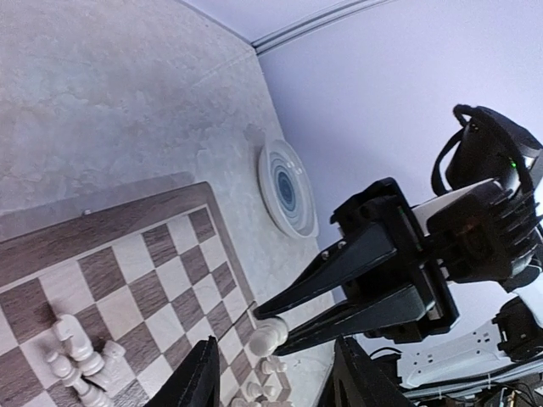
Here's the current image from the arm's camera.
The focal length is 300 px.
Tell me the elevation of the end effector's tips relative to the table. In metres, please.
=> 0.16
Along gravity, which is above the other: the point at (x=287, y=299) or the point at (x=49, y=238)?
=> point at (x=287, y=299)
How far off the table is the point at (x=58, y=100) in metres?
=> 0.00
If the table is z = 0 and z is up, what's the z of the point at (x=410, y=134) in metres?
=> 0.26
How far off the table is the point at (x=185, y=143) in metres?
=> 0.00
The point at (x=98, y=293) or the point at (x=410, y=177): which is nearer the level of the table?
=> point at (x=98, y=293)
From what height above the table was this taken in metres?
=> 0.21
